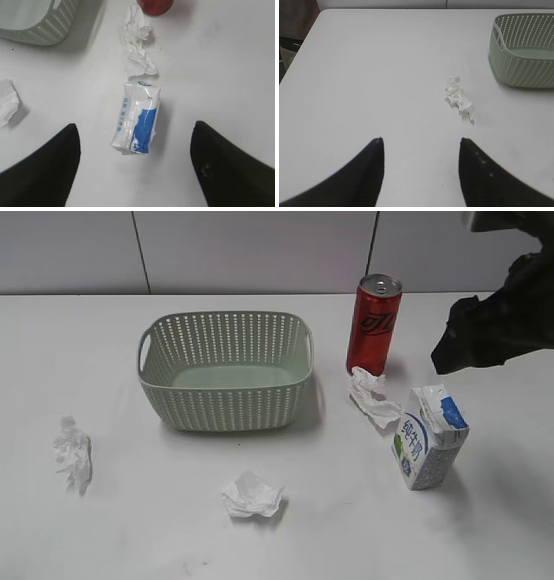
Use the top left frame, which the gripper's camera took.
<question>If the hand keeps moving straight where it points, how far until the fingertips are level with the milk near (136, 118)? (in cm) Round it.</question>
<answer>7</answer>
